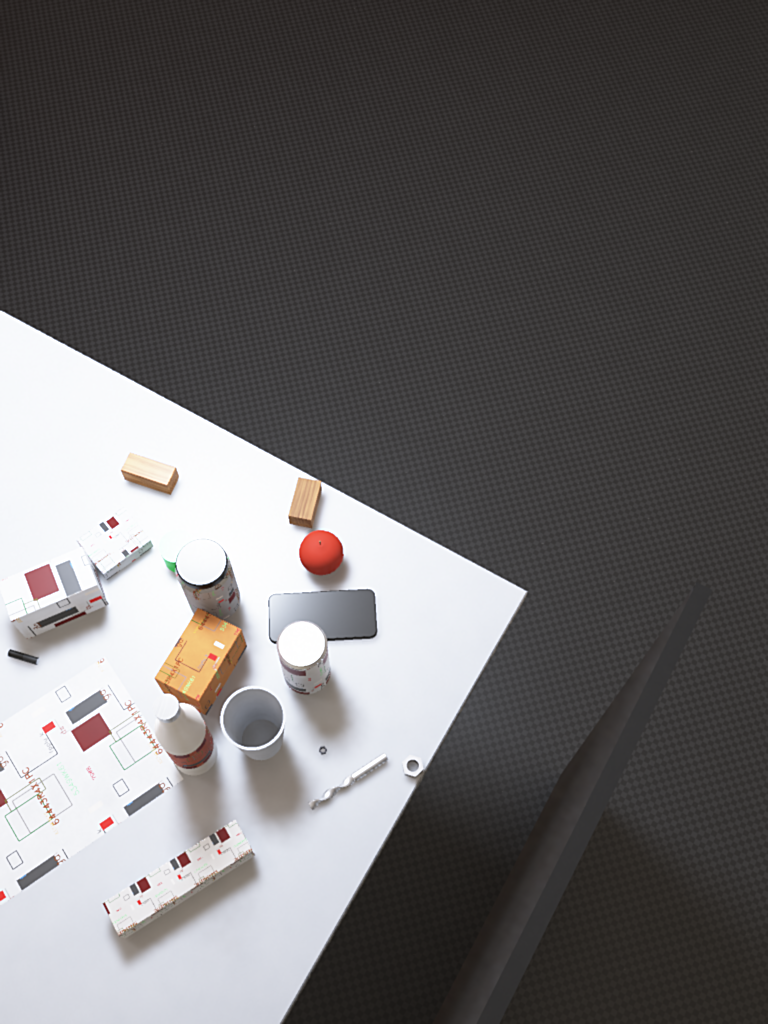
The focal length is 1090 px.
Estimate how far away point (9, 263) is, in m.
2.84
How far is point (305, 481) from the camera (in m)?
1.62
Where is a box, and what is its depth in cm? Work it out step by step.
Pixel: (178, 879)
Opposite edges: (112, 921), (245, 837)
Apparent size = sqrt((245 - 112)**2 + (921 - 837)**2) = 157 px
Physical size ~ 18.8 cm
Distance = focal length * physical size / apparent size = 1090 * 18.8 / 157 = 130.5 cm
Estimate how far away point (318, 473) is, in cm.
258.1
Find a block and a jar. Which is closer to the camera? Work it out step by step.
Block: pixel (305, 502), depth ~ 160.3 cm
Jar: pixel (208, 578), depth ~ 143.3 cm
Comparison: 143.3 < 160.3
Answer: jar
